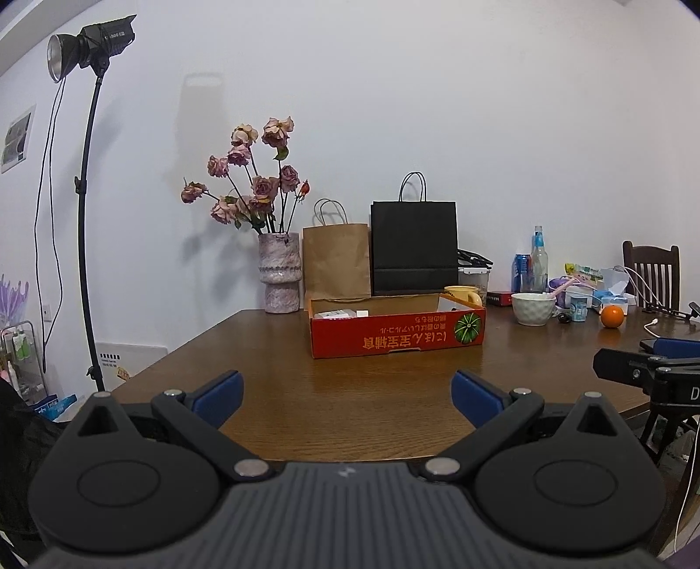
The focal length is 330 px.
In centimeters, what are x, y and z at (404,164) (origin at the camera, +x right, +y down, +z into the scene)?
(18.3, -41.8, 100.6)

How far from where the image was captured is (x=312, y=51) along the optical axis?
95.2cm

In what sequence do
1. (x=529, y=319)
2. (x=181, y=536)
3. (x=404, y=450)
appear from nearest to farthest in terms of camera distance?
1. (x=181, y=536)
2. (x=404, y=450)
3. (x=529, y=319)

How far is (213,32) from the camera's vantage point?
93.5 cm

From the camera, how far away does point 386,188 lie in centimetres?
101.7

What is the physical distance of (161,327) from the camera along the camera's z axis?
109.4 cm

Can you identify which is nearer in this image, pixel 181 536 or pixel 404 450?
pixel 181 536

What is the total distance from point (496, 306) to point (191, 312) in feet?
3.426

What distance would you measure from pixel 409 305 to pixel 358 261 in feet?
0.843

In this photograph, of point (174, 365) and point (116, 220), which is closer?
point (174, 365)

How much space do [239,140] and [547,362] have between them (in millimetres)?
885

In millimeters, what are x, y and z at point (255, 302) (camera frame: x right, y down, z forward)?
(-315, 33, 1076)

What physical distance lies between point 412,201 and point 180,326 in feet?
3.065

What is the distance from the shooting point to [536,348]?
539 millimetres

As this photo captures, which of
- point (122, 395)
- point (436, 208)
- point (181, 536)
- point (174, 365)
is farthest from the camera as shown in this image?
point (436, 208)

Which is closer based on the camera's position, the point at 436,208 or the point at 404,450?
the point at 404,450

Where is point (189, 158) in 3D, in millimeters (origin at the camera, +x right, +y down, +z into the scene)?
(-576, -483, 1012)

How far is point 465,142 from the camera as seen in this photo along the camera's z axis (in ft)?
3.242

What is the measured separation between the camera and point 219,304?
3.543 ft

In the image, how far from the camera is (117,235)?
1049 millimetres

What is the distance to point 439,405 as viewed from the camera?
370 mm

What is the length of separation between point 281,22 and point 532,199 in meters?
1.168

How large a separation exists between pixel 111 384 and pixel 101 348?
0.551 feet
